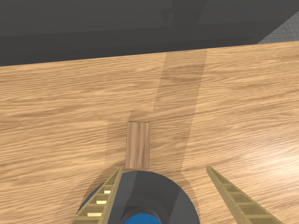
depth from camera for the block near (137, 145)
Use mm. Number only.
301
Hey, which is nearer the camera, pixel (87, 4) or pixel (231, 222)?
pixel (231, 222)
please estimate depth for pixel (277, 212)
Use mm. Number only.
335
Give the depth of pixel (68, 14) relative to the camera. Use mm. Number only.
557
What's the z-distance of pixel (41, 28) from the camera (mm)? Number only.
593
